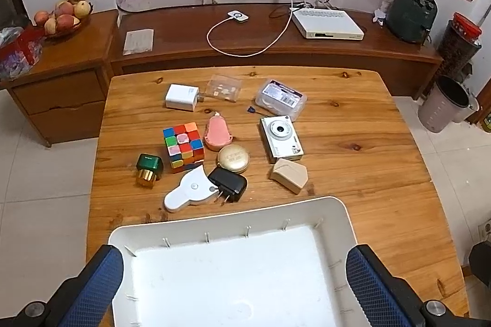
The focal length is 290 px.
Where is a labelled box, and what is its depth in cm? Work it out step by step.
Location: (280, 97)
Edge pixels: (259, 89), (301, 110)
Span in pixels = √((301 − 259)² + (110 − 89)²) = 47 px
Actual span ≈ 8.9 cm
Distance from the camera = focal length × actual span / span in pixels = 290 × 8.9 / 47 = 54.9 cm
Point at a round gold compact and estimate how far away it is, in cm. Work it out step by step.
Location: (233, 158)
Edge pixels: (218, 151), (248, 164)
Span in pixels = √((248 − 218)² + (164 − 151)²) = 33 px
Actual span ≈ 5.4 cm
Distance from the camera = focal length × actual span / span in pixels = 290 × 5.4 / 33 = 47.5 cm
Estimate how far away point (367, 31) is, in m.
1.281
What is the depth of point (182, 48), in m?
1.094
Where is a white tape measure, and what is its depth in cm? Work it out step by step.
Location: (187, 191)
Edge pixels: (165, 208), (208, 179)
Span in pixels = √((208 − 165)² + (208 − 179)²) = 52 px
Actual span ≈ 8.0 cm
Distance from the camera = focal length × actual span / span in pixels = 290 × 8.0 / 52 = 44.6 cm
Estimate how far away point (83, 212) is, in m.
1.094
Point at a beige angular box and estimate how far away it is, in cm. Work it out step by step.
Location: (288, 174)
Edge pixels: (274, 164), (306, 184)
Span in pixels = √((306 − 274)² + (184 − 164)²) = 38 px
Actual span ≈ 6.2 cm
Distance from the camera = focal length × actual span / span in pixels = 290 × 6.2 / 38 = 47.3 cm
